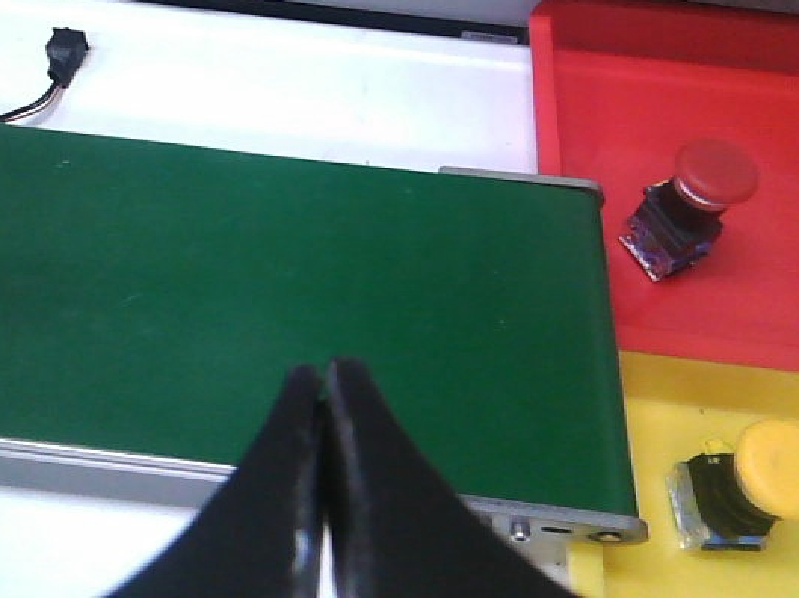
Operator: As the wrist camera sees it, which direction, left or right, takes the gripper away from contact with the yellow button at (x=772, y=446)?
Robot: Left.
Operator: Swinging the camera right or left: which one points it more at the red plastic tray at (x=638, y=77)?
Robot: Right.
